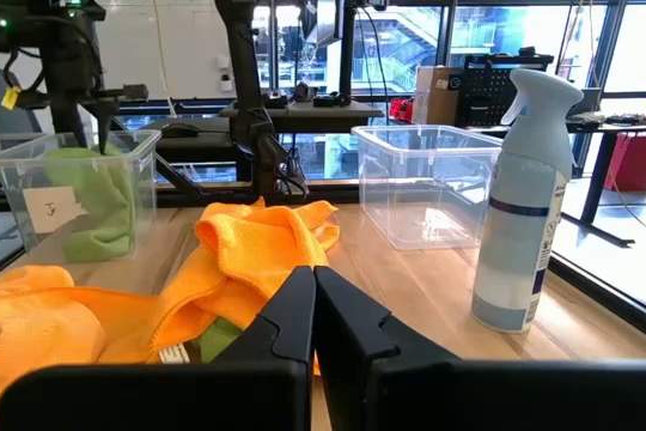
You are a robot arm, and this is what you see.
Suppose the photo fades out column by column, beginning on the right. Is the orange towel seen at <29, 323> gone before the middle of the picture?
no

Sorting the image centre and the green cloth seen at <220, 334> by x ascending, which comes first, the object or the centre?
the object

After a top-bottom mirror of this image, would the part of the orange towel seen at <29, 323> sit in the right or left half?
left

